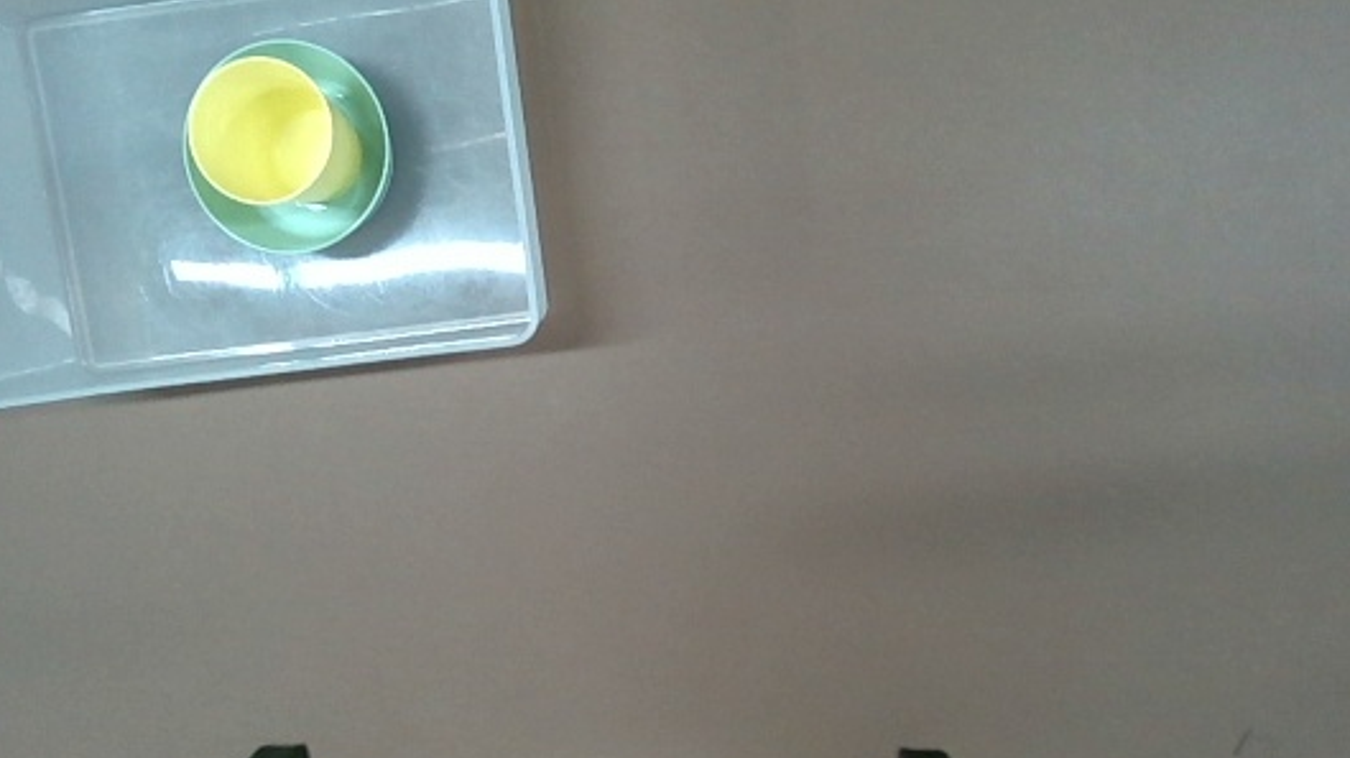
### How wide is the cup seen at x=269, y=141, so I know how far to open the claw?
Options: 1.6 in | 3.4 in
3.4 in

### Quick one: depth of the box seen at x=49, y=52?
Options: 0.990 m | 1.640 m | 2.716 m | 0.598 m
0.598 m

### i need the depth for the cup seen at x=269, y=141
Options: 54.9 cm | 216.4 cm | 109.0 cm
54.9 cm

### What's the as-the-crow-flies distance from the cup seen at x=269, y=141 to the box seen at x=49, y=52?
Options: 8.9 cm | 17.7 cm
17.7 cm

